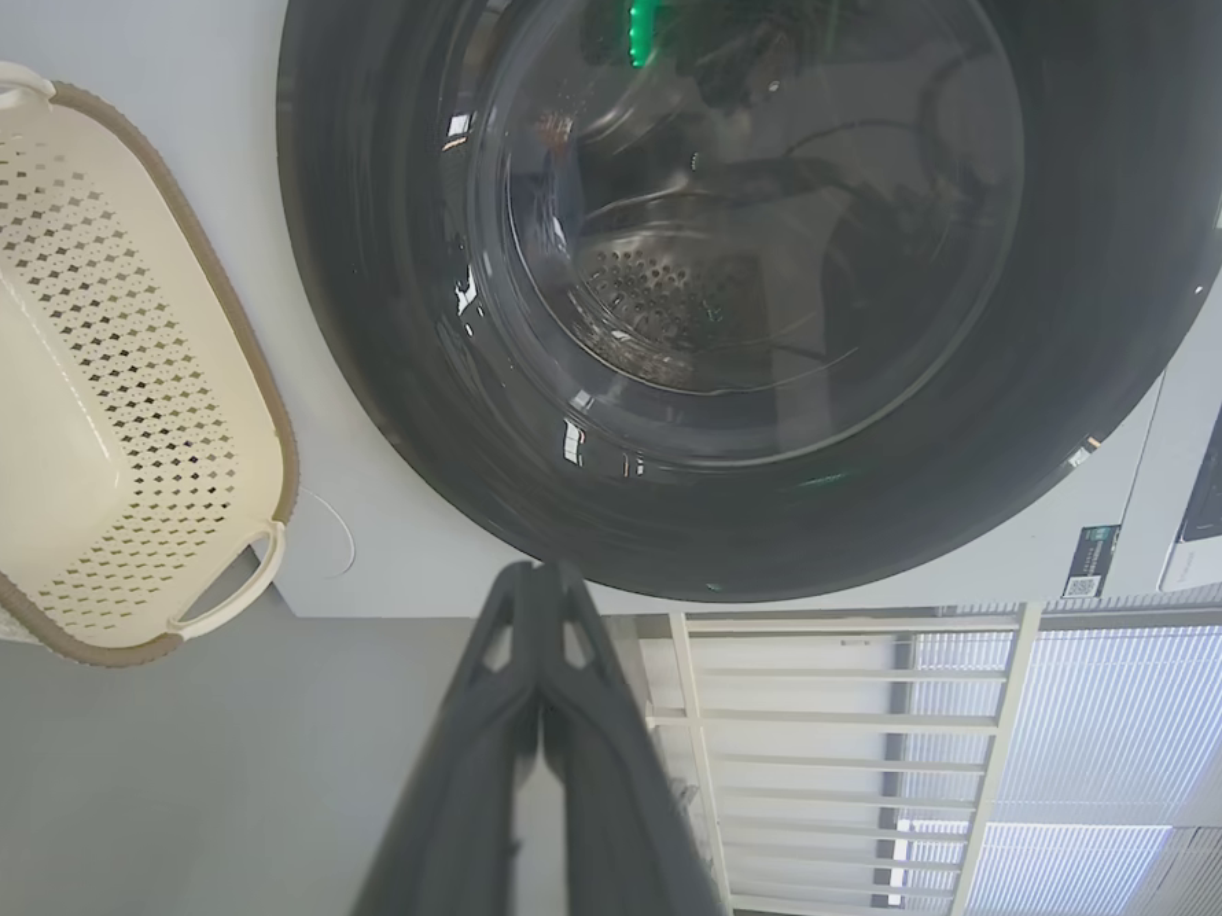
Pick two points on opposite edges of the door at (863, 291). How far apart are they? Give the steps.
Actual span ≈ 45.4 cm
Edge pixels: (306, 291), (1208, 291)
Apparent span = 1208 - 306 = 902 px
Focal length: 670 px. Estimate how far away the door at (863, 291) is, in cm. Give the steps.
Depth = focal length * actual span / apparent span = 670 * 45.4 / 902 = 33.7 cm
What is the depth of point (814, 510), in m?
0.408
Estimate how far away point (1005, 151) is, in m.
0.317
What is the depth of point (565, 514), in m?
0.431
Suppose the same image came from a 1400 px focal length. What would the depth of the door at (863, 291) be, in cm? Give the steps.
Depth = focal length * actual span / apparent span = 1400 * 45.4 / 902 = 70.5 cm
